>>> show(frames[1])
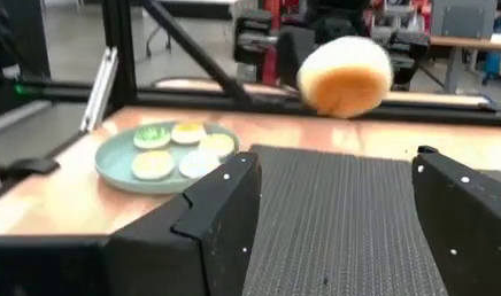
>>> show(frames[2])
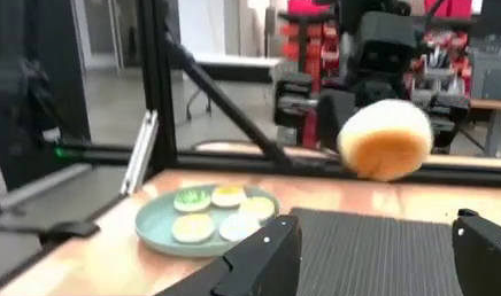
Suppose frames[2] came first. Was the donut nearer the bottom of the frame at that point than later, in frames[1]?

yes

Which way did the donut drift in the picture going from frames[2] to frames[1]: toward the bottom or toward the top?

toward the top

